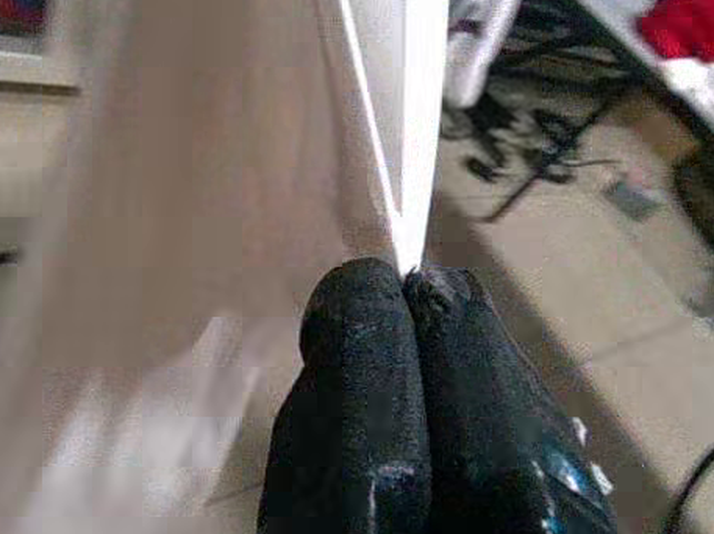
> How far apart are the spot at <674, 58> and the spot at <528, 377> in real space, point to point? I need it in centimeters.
95.0
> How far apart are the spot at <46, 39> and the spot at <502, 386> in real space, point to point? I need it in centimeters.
119.9
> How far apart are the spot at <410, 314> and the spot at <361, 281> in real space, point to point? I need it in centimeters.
1.0
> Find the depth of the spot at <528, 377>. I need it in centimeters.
7.3
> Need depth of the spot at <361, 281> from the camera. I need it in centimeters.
8.3
